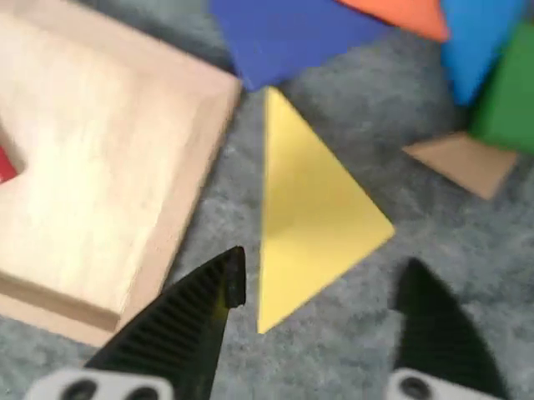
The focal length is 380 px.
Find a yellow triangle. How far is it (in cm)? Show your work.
Location: (321, 224)
Edges: (263, 210), (383, 215)
Span in pixels = √((383 − 263)² + (215 − 210)²) = 120 px
True span ≈ 4.5 cm
Depth = focal length × true span / span in pixels = 380 × 4.5 / 120 = 14.2 cm
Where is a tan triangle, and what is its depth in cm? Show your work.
Location: (477, 166)
Edges: (447, 177), (468, 136)
Span in pixels = √((468 − 447)² + (177 − 136)²) = 46 px
True span ≈ 1.5 cm
Depth = focal length × true span / span in pixels = 380 × 1.5 / 46 = 12.4 cm
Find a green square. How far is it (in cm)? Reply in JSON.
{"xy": [503, 118], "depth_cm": 11.7}
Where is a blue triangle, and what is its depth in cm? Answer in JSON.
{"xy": [481, 24], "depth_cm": 11.5}
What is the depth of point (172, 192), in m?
0.132
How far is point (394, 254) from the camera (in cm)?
15.2
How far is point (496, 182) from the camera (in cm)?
13.2
